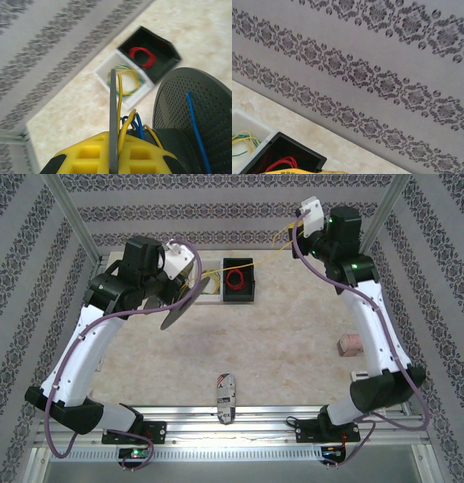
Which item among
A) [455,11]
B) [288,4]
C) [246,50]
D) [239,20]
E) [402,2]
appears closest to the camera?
[455,11]

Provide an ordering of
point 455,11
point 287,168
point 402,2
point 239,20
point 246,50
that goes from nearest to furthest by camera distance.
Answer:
point 455,11 → point 402,2 → point 287,168 → point 239,20 → point 246,50

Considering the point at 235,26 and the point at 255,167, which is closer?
the point at 255,167

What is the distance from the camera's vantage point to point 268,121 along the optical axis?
620mm

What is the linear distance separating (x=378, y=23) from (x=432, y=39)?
0.09 m

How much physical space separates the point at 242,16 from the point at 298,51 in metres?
0.16

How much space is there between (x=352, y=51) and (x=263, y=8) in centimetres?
21.9

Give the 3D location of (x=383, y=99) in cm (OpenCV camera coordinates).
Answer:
(7.4, 2.6, 51.5)

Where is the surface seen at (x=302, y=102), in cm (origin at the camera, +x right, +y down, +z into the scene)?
(-12.0, 4.1, 63.1)

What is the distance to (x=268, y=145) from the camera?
1.571ft

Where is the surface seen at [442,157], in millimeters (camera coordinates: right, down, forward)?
(202, 152, 533)

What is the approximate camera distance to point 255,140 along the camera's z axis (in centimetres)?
54.1

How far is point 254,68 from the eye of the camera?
64.1 cm

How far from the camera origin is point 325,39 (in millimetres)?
495

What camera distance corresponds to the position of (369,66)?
48.7 centimetres

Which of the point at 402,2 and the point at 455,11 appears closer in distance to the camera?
the point at 455,11

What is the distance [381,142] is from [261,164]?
27.9 cm

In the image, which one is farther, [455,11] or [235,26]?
[235,26]

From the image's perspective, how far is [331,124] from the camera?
62.7 cm

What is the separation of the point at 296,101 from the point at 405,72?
0.31 meters

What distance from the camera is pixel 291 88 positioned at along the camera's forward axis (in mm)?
621

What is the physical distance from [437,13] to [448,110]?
184 mm

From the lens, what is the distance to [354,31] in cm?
45.9
